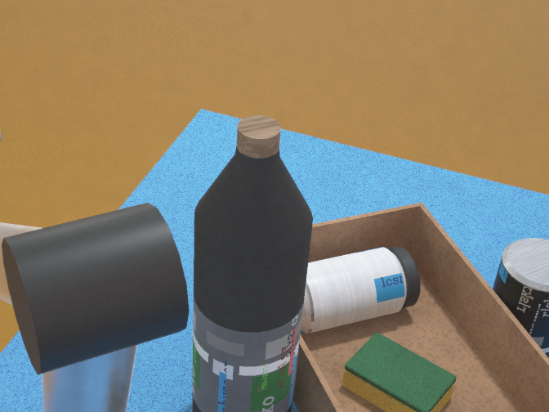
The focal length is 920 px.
[INFO] the sponge at (x=397, y=378) z distance from camera (centimetres): 83.4
[INFO] closer to camera (the bottle at (x=249, y=279) vs the jar at (x=359, y=288)): bottle
[INFO] distant one of the can at (x=539, y=288), pixel (x=34, y=199): pixel (x=34, y=199)
